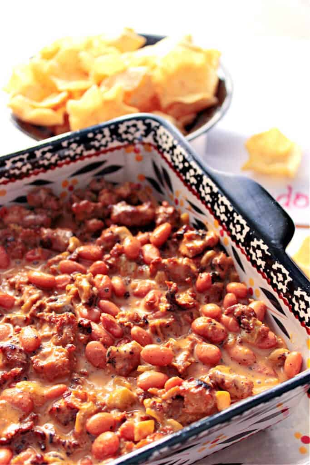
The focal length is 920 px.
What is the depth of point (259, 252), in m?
0.440
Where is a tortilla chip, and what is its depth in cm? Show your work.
Position in the image: (97, 107)
Opposite edges: (69, 115), (122, 100)
Span in pixels = √((122 - 69)² + (115 - 100)²) = 55 px
Actual span ≈ 3.3 cm
Depth = focal length · actual span / span in pixels = 920 · 3.3 / 55 = 55.2 cm
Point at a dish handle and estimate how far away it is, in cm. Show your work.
Position in the image: (257, 208)
Opposite edges: (209, 170), (289, 240)
Span in pixels = √((289 - 209)² + (240 - 170)²) = 106 px
Actual span ≈ 5.2 cm
Depth = focal length · actual span / span in pixels = 920 · 5.2 / 106 = 45.1 cm
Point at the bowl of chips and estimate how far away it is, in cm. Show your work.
Position in the image: (118, 83)
Opposite edges: (4, 89), (229, 78)
Span in pixels = √((229 - 4)² + (89 - 78)²) = 225 px
Actual span ≈ 14.2 cm
Depth = focal length · actual span / span in pixels = 920 · 14.2 / 225 = 58.1 cm
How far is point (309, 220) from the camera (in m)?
0.551
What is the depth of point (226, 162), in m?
0.597
